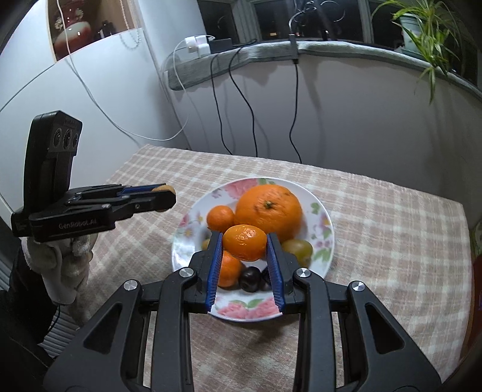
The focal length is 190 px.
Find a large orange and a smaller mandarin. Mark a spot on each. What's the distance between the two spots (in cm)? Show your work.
Large orange: at (267, 211), depth: about 17.1 cm
Smaller mandarin: at (220, 218), depth: about 20.4 cm
Gap across the image: about 4.9 cm
Depth gap = 20.4 - 17.1 = 3.3 cm
Straight-line distance = sqrt(gap across the image^2 + depth gap^2) = sqrt(4.9^2 + 3.3^2) = 5.9 cm
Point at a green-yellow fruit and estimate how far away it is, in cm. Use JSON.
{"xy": [296, 248], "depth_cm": 15.5}
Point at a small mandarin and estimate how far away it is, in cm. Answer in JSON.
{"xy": [244, 243], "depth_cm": 10.9}
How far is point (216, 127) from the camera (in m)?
0.571
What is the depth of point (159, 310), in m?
0.053
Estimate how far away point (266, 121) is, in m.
0.472
